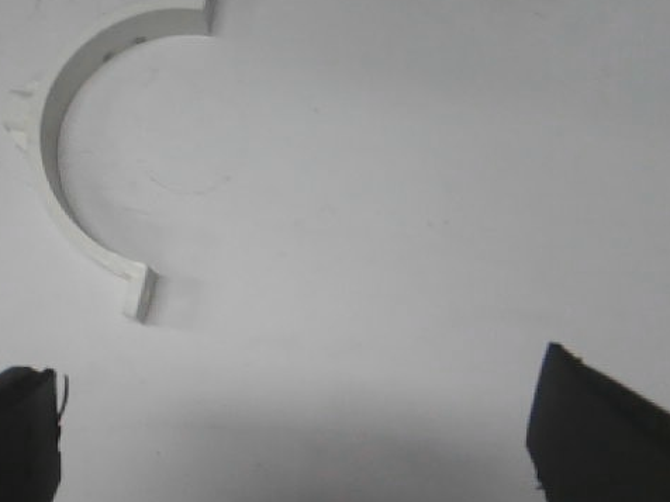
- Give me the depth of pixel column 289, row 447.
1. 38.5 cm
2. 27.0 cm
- 2
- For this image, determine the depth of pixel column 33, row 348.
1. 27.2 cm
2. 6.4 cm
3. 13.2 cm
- 1
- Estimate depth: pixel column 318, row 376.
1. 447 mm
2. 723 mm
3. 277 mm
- 3
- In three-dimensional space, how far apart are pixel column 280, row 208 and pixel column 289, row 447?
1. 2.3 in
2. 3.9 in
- 2
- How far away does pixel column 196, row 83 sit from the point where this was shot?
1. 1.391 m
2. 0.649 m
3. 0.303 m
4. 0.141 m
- 3
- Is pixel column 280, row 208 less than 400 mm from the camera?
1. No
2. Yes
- 2
